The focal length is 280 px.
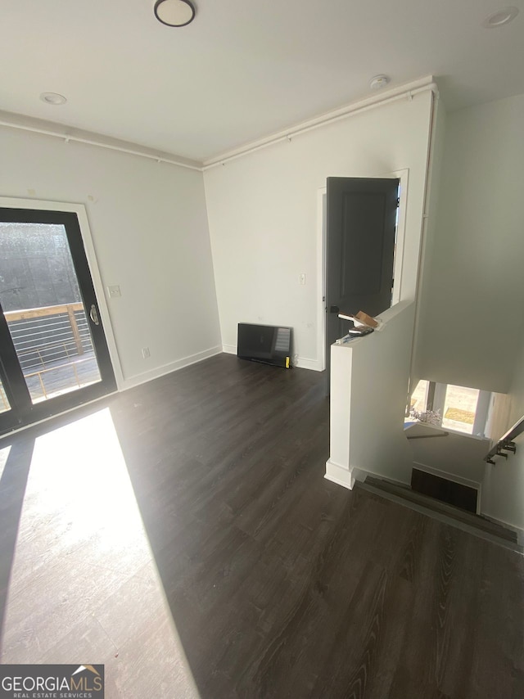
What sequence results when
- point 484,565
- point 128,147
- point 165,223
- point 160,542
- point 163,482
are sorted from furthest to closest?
1. point 165,223
2. point 128,147
3. point 163,482
4. point 160,542
5. point 484,565

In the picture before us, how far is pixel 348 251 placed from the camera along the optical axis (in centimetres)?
258

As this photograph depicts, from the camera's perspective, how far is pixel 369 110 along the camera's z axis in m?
2.58

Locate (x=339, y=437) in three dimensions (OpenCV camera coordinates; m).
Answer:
(0.50, 0.57, 1.81)

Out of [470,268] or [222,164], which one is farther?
[222,164]

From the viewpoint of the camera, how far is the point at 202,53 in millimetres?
1784

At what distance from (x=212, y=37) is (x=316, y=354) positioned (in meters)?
2.96

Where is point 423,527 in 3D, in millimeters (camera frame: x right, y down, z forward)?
(875, 964, 1513)

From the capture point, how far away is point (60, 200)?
8.96ft

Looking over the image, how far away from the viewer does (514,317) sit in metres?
2.99

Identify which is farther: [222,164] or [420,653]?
[222,164]

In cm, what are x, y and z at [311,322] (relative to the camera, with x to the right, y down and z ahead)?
(64, -35, 361)

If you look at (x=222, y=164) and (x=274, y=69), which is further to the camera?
(x=222, y=164)

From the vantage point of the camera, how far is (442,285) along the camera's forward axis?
10.7 ft

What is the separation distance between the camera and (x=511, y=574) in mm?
1260

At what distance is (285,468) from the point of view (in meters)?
2.03

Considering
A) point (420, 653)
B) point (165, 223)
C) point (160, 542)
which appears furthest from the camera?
point (165, 223)

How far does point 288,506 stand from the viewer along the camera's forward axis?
5.64 feet

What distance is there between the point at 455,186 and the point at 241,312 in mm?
2956

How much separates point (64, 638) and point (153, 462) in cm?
107

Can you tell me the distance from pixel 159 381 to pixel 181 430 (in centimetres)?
131

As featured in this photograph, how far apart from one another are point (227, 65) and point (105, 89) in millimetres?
949

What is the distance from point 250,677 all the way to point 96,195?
3.83 meters
